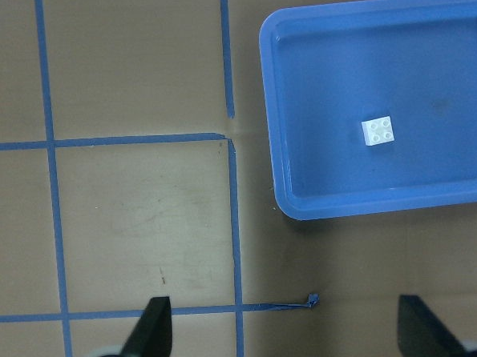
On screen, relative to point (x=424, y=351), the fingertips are higher.
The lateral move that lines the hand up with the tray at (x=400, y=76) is 175mm right.
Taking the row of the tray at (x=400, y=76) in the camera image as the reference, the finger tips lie below it.
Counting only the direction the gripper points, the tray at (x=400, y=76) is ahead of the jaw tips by 356mm.
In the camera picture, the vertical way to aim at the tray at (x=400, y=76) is up.
